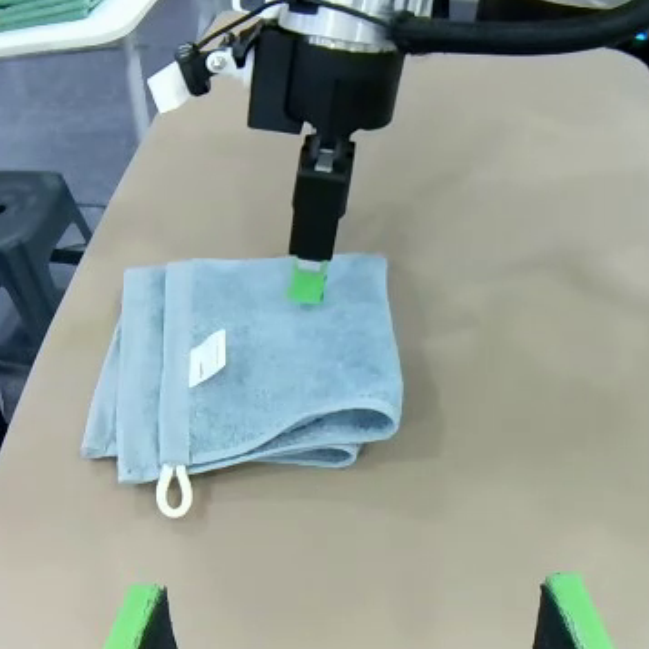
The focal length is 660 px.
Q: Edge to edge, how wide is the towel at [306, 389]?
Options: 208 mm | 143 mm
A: 208 mm
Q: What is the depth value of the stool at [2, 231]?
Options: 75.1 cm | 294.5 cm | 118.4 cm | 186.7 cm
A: 118.4 cm
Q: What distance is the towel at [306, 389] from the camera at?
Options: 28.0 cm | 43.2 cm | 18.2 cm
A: 43.2 cm
